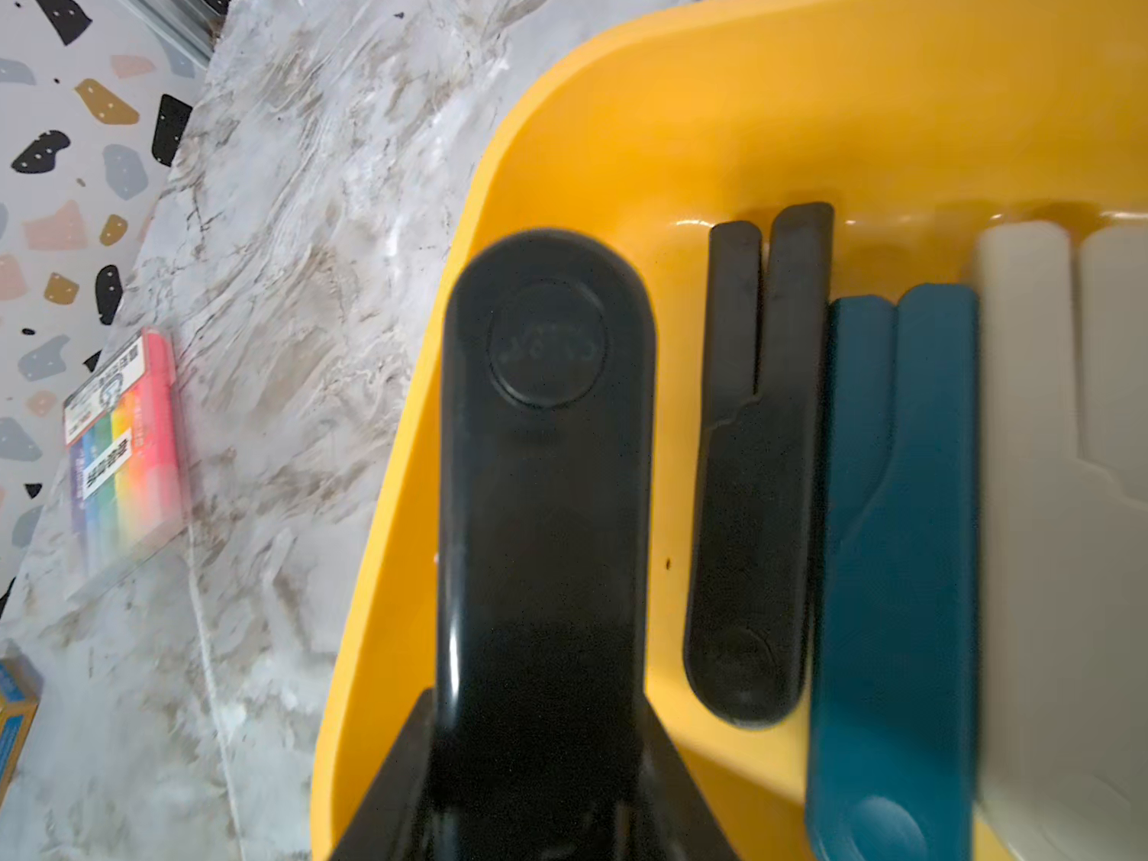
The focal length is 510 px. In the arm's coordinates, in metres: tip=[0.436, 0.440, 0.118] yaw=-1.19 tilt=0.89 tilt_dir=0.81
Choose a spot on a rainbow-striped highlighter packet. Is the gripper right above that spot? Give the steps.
Rainbow-striped highlighter packet: pixel (129, 492)
Going straight down, the gripper lands at: (537, 717)
Offset right in the picture: about -0.300 m
Offset up in the picture: about 0.075 m
Picture right, in the arm's axes = (cos(yaw), sin(yaw)) = (cos(-1.19), sin(-1.19)) = (0.372, -0.928)
Picture up, in the arm's axes = (-sin(yaw), cos(yaw)) = (0.928, 0.372)
Move = offset right * picture right + offset up * picture up = -0.300 * (0.372, -0.928) + 0.075 * (0.928, 0.372) = (-0.042, 0.306) m
New position = tip + move = (0.436, 0.440) + (-0.042, 0.306) = (0.394, 0.746) m
Length of the move = sqrt((-0.042)^2 + 0.306^2) = 0.309 m
Lined up (within 0.02 m)? 0.309 >= 0.02, so no
